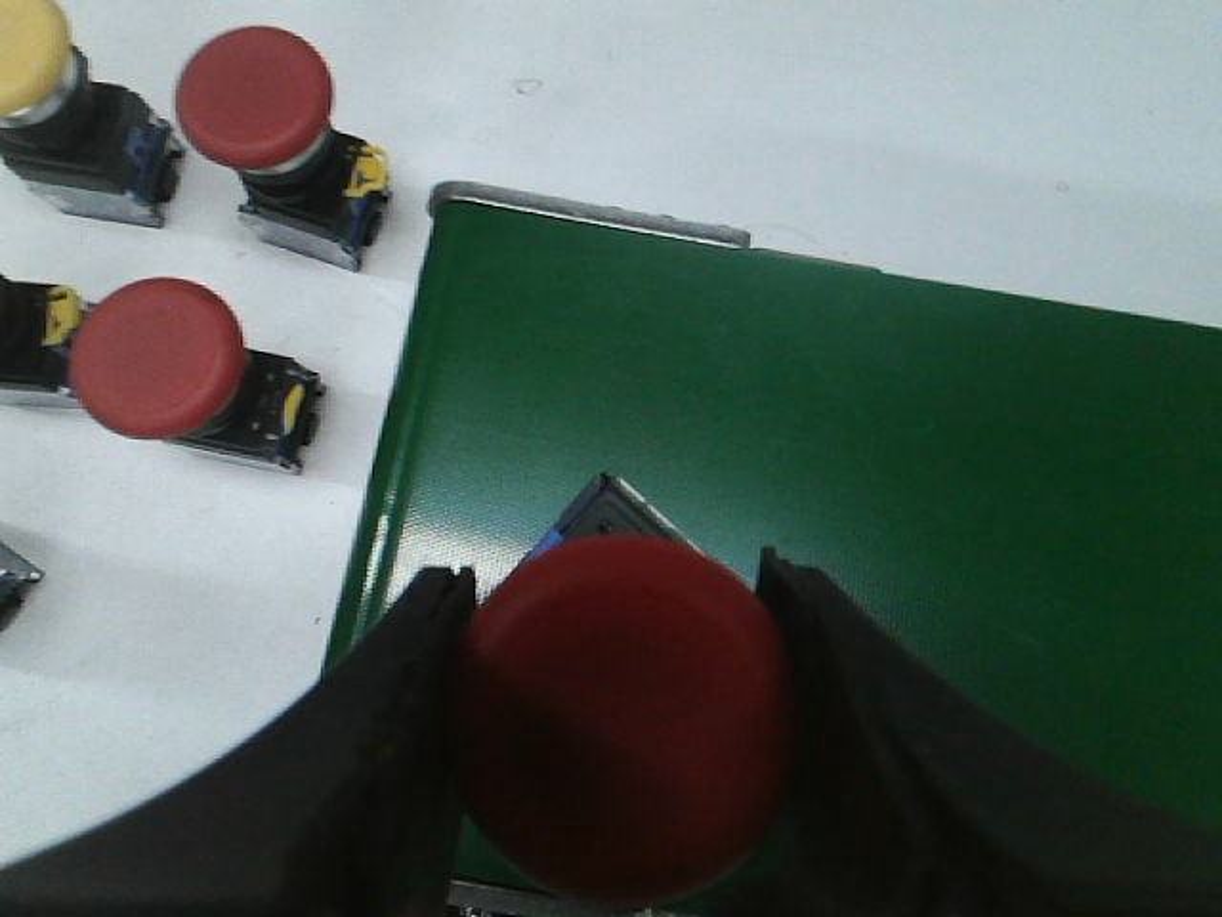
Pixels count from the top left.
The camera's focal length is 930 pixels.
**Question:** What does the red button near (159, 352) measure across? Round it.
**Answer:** 4 cm

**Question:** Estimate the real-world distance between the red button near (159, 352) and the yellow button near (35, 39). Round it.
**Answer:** 9 cm

